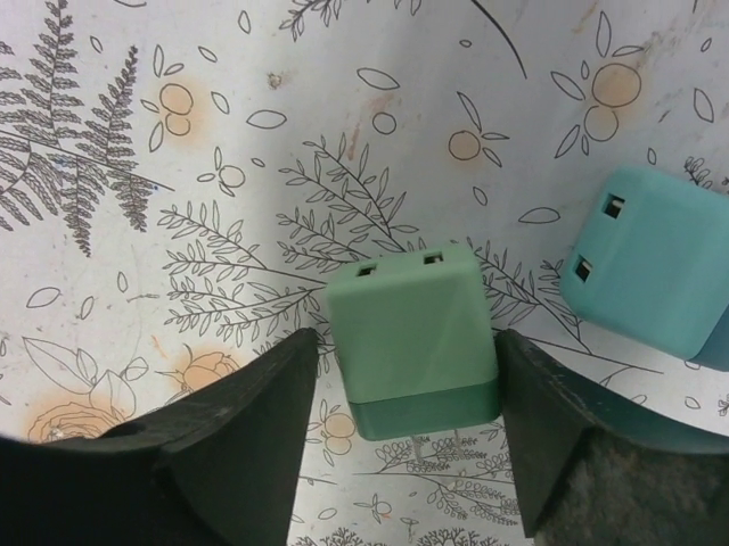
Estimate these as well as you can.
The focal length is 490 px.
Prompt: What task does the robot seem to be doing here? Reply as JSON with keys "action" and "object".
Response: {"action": "grasping", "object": "light green block with two slots"}

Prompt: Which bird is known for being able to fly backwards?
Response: The hummingbird

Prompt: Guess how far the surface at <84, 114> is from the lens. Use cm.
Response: 14.0 centimeters.

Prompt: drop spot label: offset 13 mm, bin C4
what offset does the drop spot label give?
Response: 13 mm

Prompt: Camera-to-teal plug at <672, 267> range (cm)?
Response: 11.0 centimeters.

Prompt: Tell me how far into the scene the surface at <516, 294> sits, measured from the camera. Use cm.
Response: 14.3 centimeters.

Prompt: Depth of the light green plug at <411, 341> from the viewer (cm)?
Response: 13.0 centimeters.

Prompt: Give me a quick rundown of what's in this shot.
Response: Two dark gripper fingers are on either side of a light green block that has two small slots on top and thin metal prongs at the bottom. A teal block with similar slots sits off to the right. The surface underneath is pale, with line drawings of leaves, ferns and flowers and some orange patches.

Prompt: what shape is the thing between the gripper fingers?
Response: Blocky, with rounded corners

